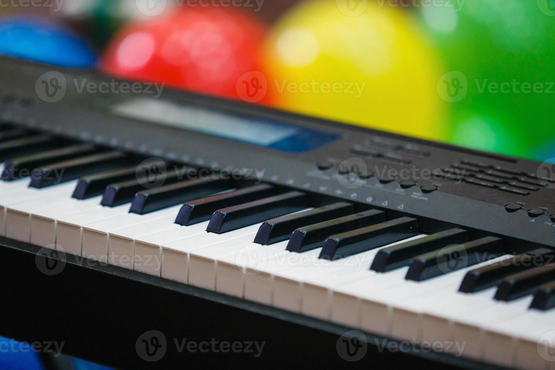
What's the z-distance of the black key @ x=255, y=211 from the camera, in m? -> about 0.827 metres
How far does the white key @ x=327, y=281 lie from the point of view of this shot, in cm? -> about 71.7 centimetres
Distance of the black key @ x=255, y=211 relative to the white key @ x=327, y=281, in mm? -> about 130 millimetres
